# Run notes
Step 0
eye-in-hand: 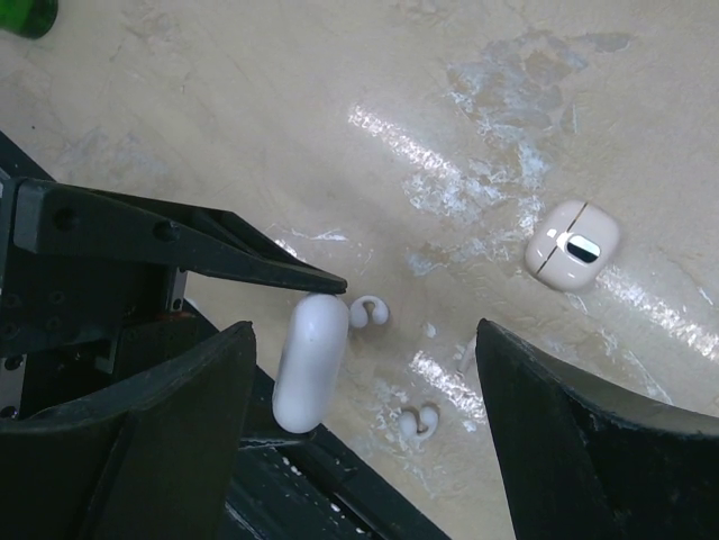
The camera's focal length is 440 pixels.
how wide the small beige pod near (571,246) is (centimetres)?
roughly 4.3 cm
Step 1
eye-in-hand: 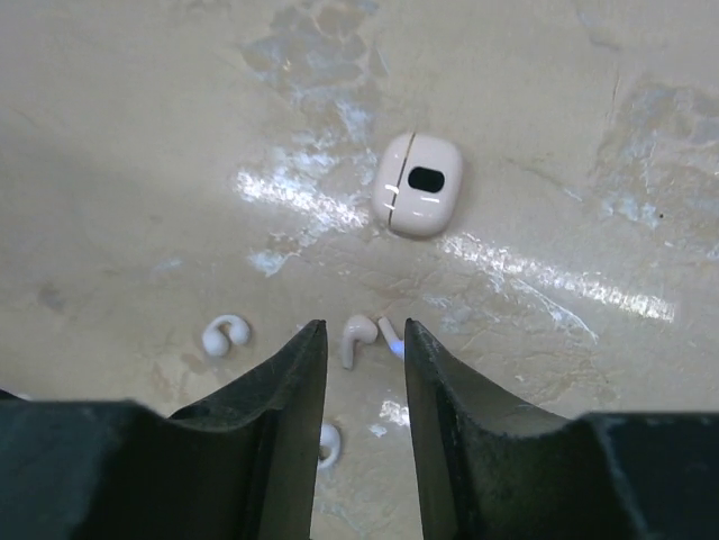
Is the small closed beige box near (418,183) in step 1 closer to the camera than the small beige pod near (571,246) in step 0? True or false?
true
